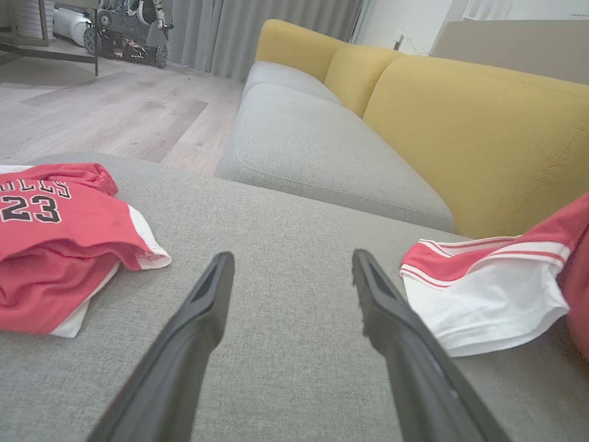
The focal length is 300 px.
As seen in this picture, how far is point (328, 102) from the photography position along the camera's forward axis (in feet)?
4.617

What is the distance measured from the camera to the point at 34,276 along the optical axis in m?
0.171

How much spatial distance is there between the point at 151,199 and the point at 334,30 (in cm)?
369.2

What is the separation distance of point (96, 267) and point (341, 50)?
8.616 ft

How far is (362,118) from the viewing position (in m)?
1.595

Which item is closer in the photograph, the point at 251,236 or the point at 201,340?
the point at 201,340

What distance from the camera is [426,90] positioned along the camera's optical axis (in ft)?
3.453

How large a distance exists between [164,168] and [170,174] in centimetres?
3.0

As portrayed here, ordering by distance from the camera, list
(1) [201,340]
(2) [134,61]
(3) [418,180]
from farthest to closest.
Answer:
(2) [134,61], (3) [418,180], (1) [201,340]

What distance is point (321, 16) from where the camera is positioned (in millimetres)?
3251

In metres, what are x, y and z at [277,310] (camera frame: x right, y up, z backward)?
(-0.014, -0.072, -0.237)

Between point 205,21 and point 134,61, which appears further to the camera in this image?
point 205,21

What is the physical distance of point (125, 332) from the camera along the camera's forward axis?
188 mm

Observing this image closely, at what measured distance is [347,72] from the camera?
200.4 cm

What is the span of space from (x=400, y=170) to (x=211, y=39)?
10.801 feet

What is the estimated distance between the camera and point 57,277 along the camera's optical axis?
17.6 cm

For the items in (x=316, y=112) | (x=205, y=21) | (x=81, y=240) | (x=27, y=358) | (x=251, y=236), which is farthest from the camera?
(x=205, y=21)

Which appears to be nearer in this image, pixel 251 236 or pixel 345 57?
pixel 251 236

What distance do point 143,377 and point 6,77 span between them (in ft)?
7.399

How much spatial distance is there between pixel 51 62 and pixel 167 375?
108.12 inches

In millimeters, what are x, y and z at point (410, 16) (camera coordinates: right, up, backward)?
(779, 1380, -2040)

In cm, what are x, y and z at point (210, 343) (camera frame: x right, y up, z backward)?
(-2.3, -3.4, -8.0)

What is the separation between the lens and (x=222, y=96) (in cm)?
257.7
